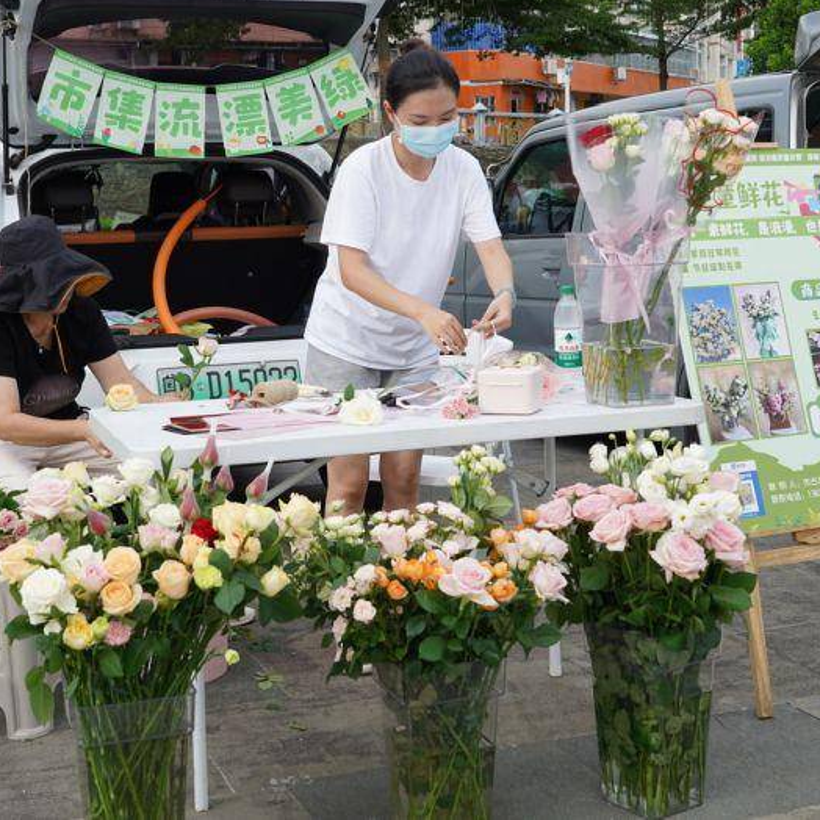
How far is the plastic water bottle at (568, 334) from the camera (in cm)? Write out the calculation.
Opposite edges: (568, 284), (568, 373)
Physical size ≈ 25.1 cm
Apparent size = 373 - 284 = 89 px
Focal length ≈ 1340 px
Distance from the camera = focal length × physical size / apparent size = 1340 × 25.1 / 89 = 377.9 cm
